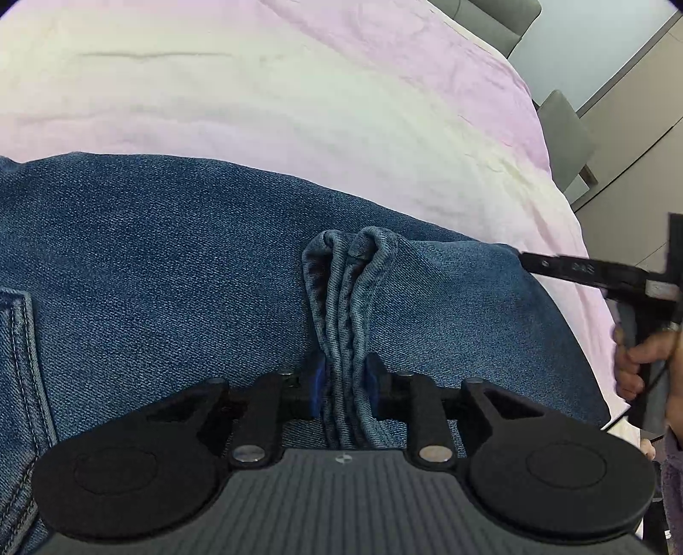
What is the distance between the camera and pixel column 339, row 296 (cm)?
15.3
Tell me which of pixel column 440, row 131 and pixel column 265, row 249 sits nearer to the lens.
pixel column 265, row 249
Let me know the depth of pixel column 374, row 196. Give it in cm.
21.2
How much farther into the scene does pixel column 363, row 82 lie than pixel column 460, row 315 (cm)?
12.5
